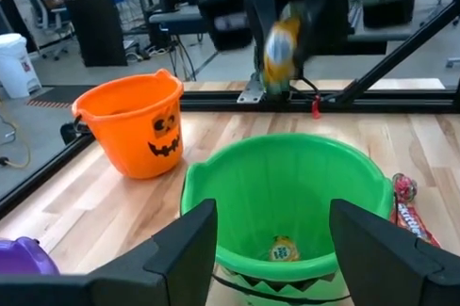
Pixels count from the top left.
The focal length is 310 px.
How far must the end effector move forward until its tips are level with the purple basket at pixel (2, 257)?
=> 9.2 centimeters
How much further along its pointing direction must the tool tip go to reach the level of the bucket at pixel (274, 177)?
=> 21.2 centimeters
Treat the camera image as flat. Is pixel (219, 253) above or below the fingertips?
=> below
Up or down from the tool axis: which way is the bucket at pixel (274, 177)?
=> down
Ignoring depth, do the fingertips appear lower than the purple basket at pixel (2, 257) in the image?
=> no
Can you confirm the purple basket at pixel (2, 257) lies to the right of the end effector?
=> no
